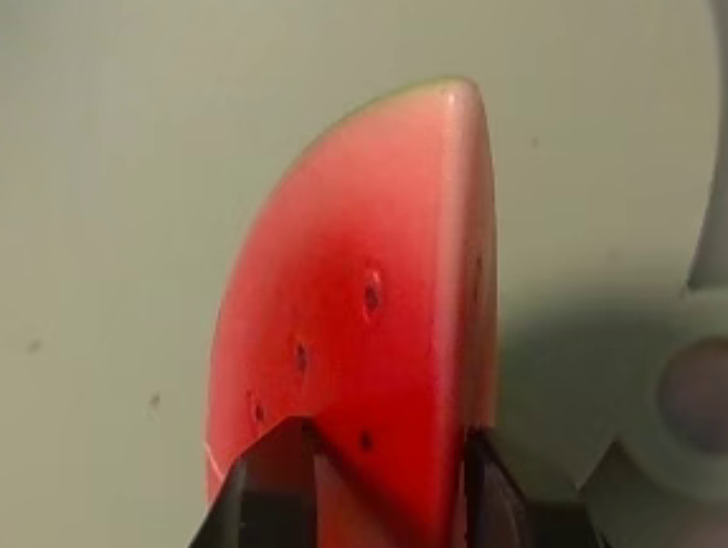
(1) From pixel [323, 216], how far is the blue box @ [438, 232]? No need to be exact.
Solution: can't see any blue box
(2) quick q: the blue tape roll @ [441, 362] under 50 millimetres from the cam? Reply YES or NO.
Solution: no blue tape roll in view
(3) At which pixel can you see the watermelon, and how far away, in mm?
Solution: [366, 402], 114 millimetres
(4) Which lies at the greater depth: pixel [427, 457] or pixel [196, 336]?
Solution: pixel [196, 336]
